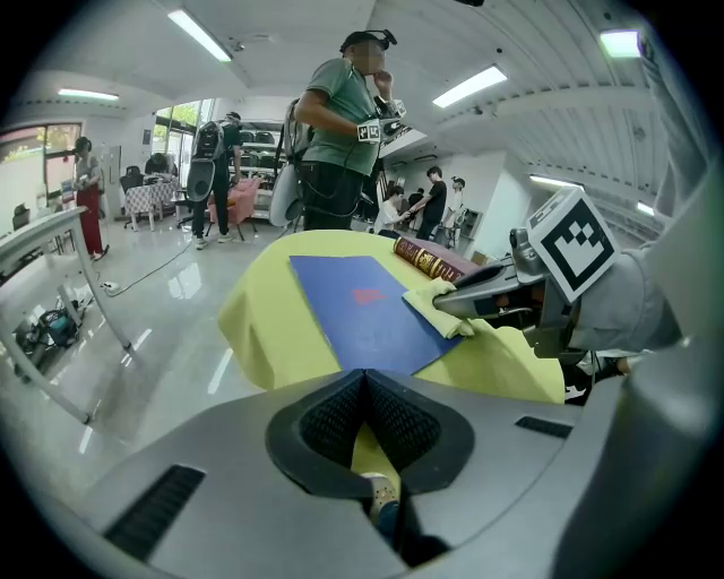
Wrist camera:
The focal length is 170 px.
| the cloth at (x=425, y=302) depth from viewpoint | 21.3 centimeters |
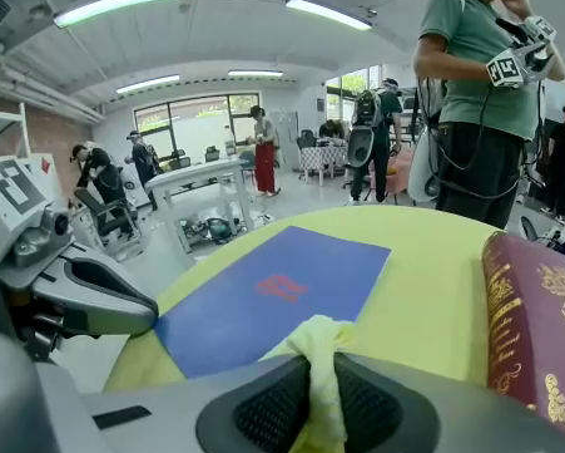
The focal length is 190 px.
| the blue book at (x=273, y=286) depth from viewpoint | 17.8 centimeters |
